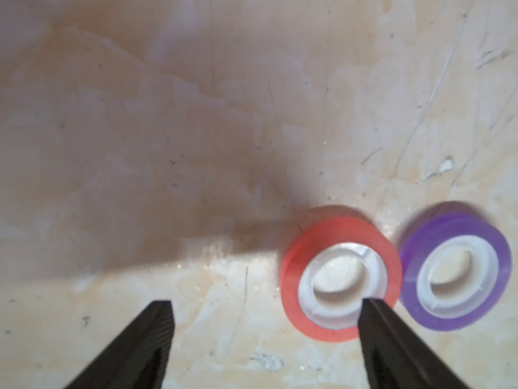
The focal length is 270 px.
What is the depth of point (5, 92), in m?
0.095
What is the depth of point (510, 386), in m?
0.155
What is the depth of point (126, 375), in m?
0.068
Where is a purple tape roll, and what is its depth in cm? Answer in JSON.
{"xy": [451, 305], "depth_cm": 13.1}
